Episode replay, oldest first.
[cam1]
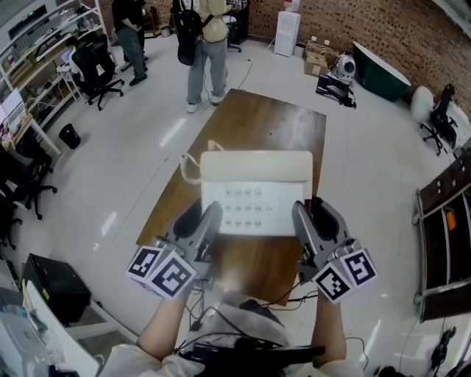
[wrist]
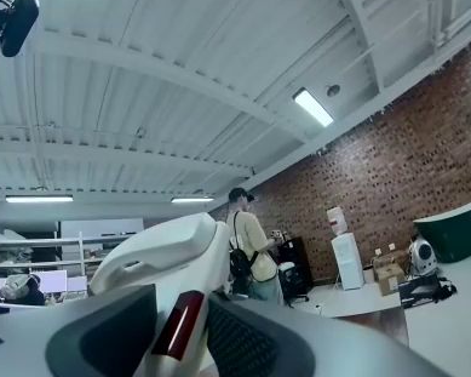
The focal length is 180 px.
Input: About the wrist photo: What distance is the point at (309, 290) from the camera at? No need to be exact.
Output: Estimated at 294 cm.
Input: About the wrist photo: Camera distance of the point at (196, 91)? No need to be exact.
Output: 188 cm from the camera.
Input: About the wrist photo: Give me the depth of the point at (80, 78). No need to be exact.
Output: About 112 cm from the camera.
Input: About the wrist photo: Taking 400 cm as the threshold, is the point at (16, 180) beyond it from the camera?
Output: nope
